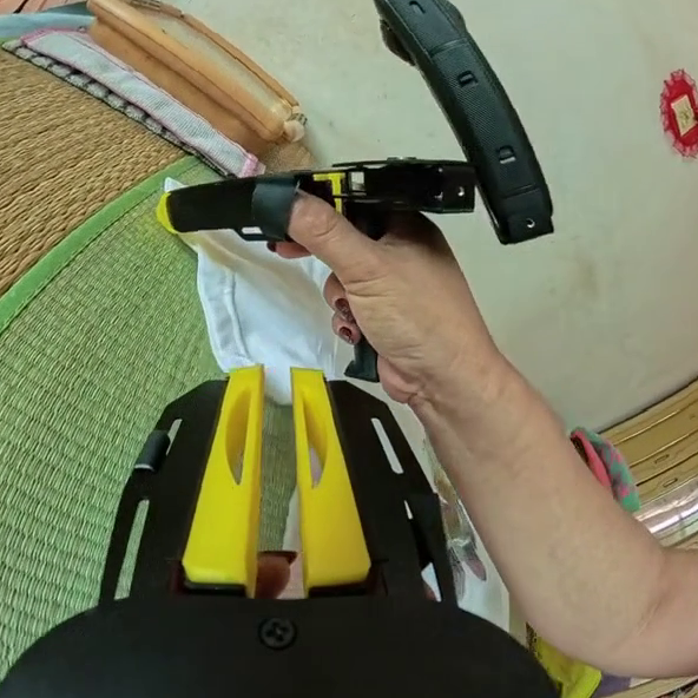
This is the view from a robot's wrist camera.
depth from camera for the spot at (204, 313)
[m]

0.21m or so.

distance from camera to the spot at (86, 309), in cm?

14cm, roughly.

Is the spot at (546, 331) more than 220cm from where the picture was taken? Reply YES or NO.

NO

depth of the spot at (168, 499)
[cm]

6cm or so.

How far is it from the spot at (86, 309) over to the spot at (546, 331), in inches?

About 51in, straight-line.

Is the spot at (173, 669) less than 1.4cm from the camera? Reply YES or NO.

NO

